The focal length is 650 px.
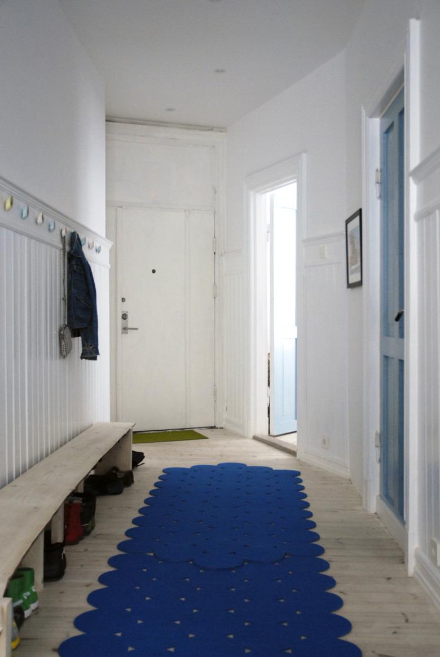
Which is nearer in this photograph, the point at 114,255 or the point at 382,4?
the point at 382,4

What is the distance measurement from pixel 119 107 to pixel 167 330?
2.09 m

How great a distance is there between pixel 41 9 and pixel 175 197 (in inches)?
116

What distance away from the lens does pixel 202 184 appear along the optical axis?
6.39m

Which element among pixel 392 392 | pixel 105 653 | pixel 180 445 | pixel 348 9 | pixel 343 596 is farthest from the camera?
pixel 180 445

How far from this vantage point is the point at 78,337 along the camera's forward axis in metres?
4.13

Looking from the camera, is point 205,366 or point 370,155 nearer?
point 370,155

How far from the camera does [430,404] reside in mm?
2529

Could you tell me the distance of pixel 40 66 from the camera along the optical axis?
3408mm

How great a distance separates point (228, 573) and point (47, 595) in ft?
2.40

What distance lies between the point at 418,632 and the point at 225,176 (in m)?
4.89

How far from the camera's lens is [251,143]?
585cm

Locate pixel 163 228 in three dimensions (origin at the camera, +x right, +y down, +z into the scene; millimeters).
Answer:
(-550, -973, 6262)

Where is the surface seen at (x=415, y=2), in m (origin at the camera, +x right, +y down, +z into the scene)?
(0.82, -1.38, 2.72)

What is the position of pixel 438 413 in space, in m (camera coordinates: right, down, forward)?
(0.82, 0.32, 2.42)

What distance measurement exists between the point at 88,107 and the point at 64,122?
72cm

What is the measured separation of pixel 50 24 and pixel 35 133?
754mm

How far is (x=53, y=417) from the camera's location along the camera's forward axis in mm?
3666

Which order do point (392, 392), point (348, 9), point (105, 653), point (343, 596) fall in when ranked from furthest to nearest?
point (348, 9) > point (392, 392) > point (343, 596) > point (105, 653)

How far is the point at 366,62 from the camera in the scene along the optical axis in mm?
3803

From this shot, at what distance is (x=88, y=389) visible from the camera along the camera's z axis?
4.48 meters

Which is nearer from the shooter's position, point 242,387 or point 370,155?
point 370,155

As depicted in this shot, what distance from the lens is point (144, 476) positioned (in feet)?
14.6
